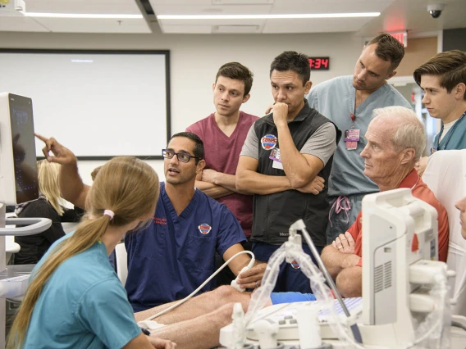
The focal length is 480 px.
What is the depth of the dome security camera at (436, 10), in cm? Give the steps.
Edge pixels: (426, 7), (443, 7)
Actual size ≈ 18.5 cm
Size in the image = 443 - 426 = 17 px
Depth = focal length * actual size / size in the image = 480 * 18.5 / 17 = 522.4 cm
